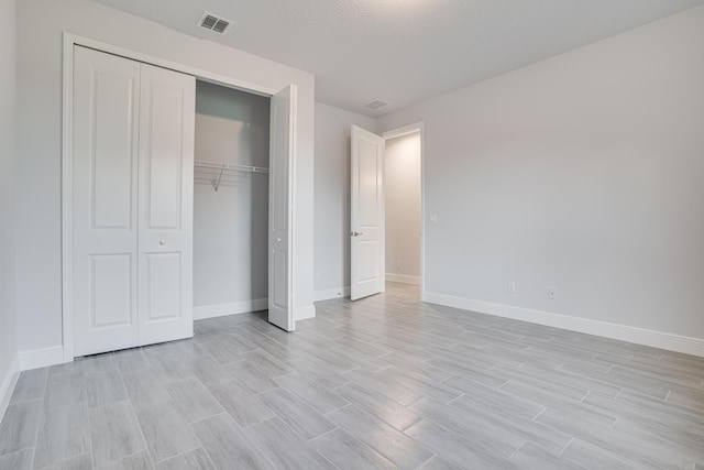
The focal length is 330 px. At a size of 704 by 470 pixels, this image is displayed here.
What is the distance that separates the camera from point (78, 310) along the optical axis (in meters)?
2.59

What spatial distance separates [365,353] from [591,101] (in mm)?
3270

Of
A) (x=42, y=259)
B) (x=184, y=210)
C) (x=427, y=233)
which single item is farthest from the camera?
(x=427, y=233)

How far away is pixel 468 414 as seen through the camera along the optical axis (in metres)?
1.85

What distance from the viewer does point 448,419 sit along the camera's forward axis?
179 centimetres

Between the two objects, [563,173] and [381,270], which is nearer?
[563,173]

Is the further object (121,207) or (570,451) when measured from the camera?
(121,207)

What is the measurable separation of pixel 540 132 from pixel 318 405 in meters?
3.55

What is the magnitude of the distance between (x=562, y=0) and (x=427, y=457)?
3.31 metres

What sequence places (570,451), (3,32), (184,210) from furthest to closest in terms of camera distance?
(184,210) > (3,32) > (570,451)

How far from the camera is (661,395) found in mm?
2074

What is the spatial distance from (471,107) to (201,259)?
3.84 metres

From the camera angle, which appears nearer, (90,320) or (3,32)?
(3,32)

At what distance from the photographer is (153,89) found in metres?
2.90

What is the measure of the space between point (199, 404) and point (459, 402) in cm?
153

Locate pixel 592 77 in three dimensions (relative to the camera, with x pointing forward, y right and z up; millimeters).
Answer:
(3277, 2371, 1552)

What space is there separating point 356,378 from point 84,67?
3154 mm

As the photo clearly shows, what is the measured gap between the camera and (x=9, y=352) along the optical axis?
2064 mm

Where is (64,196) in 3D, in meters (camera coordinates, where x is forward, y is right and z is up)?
(2.52, -2.18, 0.29)

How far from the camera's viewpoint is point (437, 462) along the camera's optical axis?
146 cm

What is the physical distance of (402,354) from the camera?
2.74m

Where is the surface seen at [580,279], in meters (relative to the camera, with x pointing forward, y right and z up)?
(3.36, 2.31, -0.45)

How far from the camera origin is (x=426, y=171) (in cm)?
481
